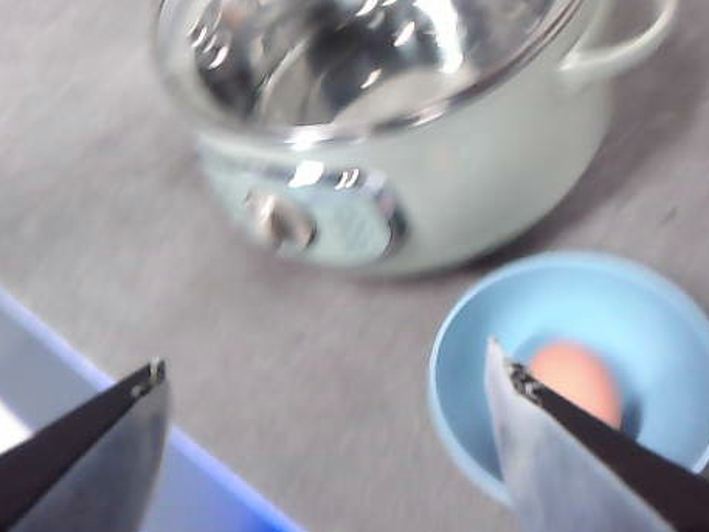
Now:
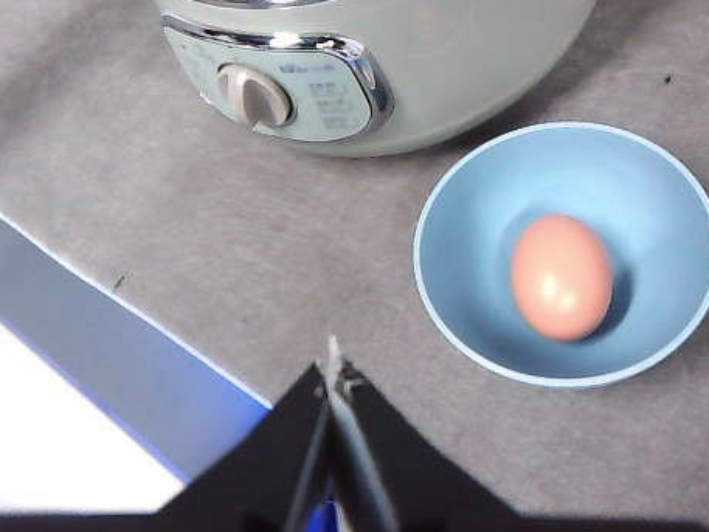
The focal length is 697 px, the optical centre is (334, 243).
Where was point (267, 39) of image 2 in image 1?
[294, 169]
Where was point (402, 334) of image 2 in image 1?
[415, 455]
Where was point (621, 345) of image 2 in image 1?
hidden
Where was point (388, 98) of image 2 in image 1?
[406, 226]
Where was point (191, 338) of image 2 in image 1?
[206, 451]
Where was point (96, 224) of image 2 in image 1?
[119, 330]
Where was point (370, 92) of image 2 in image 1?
[389, 220]
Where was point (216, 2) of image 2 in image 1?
[247, 135]
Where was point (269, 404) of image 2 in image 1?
[280, 523]
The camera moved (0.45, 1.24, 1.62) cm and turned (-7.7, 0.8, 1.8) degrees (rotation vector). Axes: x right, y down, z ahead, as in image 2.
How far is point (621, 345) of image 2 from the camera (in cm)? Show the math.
Match in image 1: hidden, so can't triangulate
Depth by eye: about 29.6 cm
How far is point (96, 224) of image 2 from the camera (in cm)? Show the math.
Match in image 1: (119, 330)
Lens distortion: small
With the camera's turn undone = (119, 330) rotated by (7.7, -0.8, -1.8) degrees = (111, 243)
Parallax in y = 243 - 224 = 19 px
Pixels from centre = 243 - 243 = 0 px
Depth = (focal length * move down - pixels from centre * move ahead) / parallax = (697 * 1.24 - 0 * 1.62) / 19 = (864.28 - 0) / 19 = 864.28 / 19 = 45.5 cm
